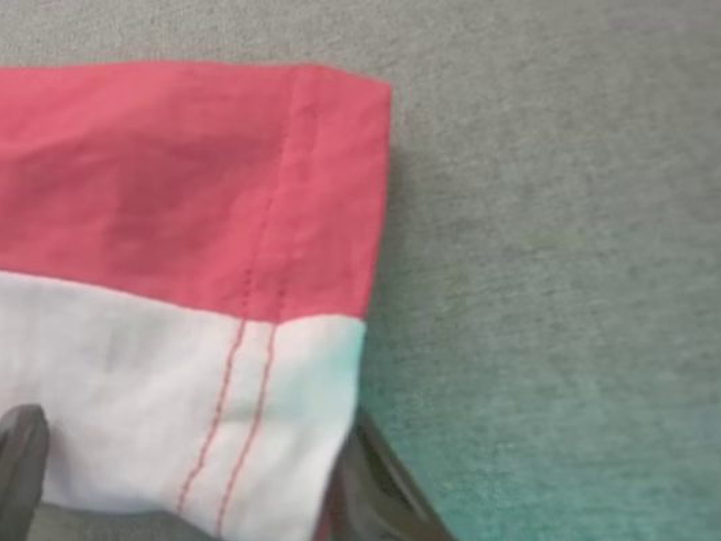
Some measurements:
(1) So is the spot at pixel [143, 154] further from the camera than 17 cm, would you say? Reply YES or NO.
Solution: NO
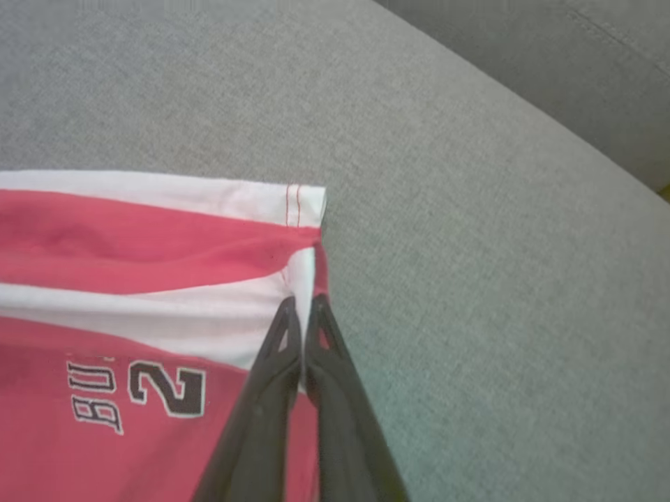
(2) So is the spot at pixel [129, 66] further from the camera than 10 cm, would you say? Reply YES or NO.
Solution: YES
